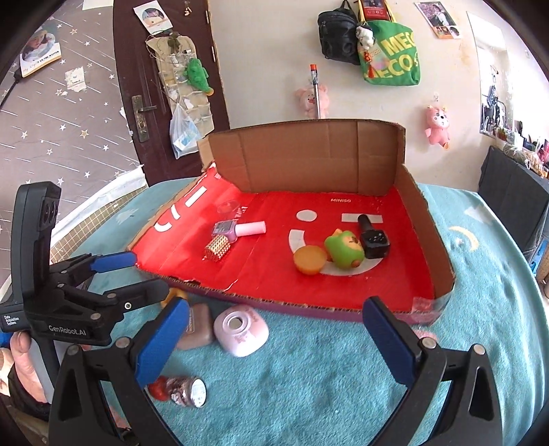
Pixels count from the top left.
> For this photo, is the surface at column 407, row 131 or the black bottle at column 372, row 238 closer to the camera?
the black bottle at column 372, row 238
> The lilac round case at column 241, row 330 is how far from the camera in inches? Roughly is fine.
about 7 in
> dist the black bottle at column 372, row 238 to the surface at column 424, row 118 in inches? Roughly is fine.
about 46 in
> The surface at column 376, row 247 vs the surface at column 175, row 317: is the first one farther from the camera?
yes
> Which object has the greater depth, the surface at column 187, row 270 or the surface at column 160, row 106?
the surface at column 160, row 106
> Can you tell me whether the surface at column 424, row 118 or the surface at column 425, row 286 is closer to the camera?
the surface at column 425, row 286
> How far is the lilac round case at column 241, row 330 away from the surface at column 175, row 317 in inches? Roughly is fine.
about 4 in
